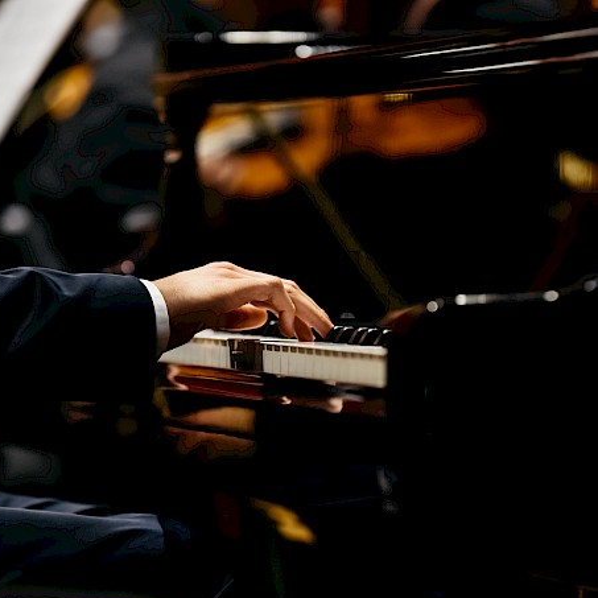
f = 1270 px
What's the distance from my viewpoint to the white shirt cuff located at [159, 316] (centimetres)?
136

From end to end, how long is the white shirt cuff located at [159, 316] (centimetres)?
8

